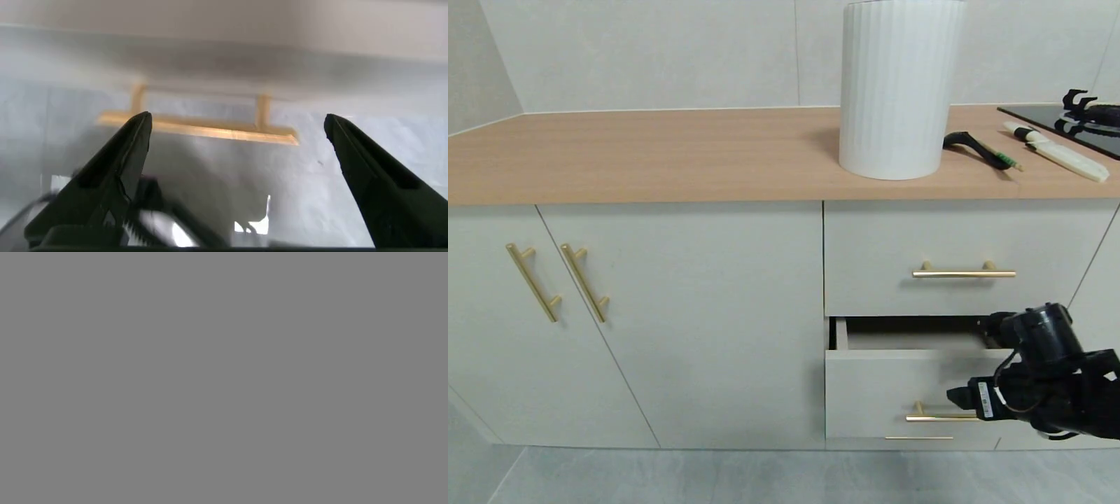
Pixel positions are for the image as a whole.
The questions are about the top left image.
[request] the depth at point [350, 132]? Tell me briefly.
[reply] In camera coordinates, point [350, 132] has a depth of 10.5 cm.
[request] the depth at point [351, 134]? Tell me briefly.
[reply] In camera coordinates, point [351, 134] has a depth of 10.4 cm.
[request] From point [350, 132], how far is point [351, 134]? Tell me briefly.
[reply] The Euclidean distance from point [350, 132] to point [351, 134] measures 0.1 cm.
